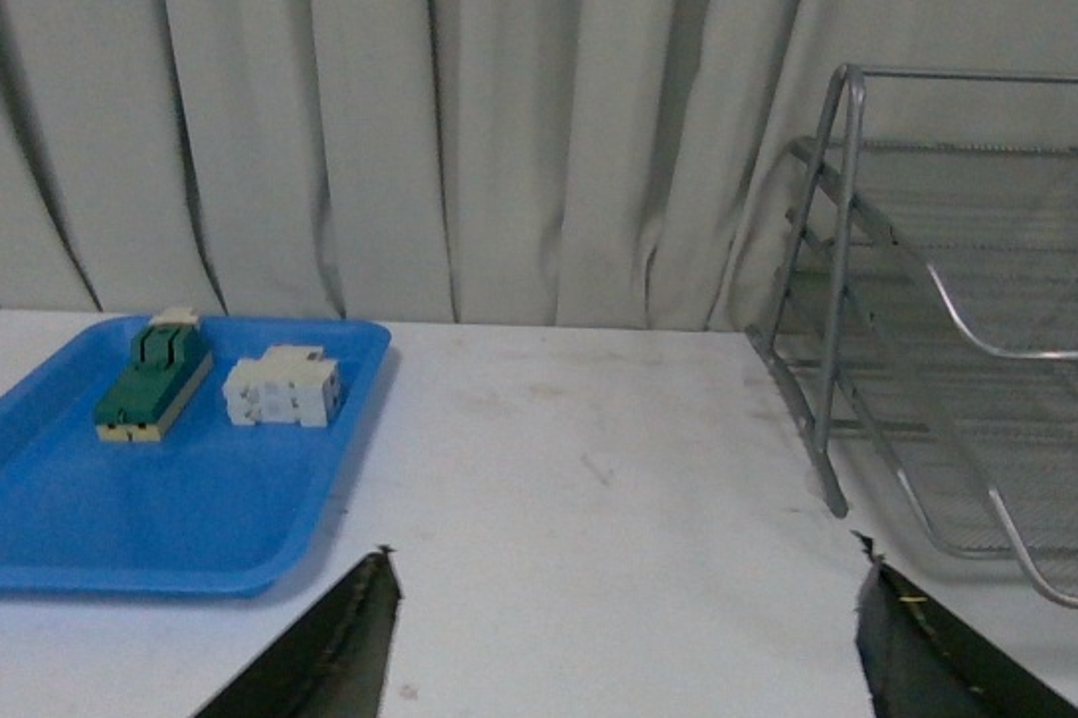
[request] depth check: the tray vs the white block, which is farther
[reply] the white block
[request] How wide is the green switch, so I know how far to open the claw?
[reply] 5.1cm
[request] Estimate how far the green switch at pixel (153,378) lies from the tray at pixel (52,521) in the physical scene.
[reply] 12.7cm
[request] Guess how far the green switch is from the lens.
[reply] 58.1cm
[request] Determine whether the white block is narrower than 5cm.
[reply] nope
